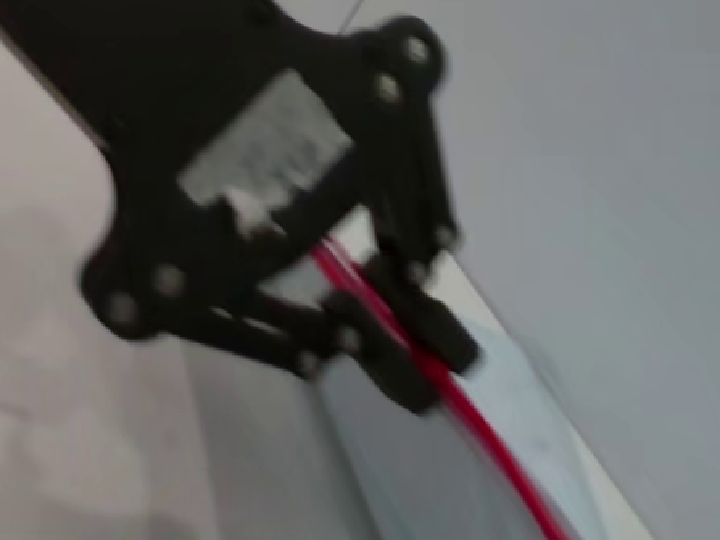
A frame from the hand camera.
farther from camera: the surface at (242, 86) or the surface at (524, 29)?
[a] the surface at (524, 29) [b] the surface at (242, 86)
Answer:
[a] the surface at (524, 29)
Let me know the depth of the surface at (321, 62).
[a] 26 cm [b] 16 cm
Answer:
[b] 16 cm
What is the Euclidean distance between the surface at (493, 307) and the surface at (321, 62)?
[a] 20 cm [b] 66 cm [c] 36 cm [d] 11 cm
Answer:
[c] 36 cm
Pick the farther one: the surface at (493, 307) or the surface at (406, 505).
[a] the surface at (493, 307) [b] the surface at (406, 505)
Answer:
[a] the surface at (493, 307)
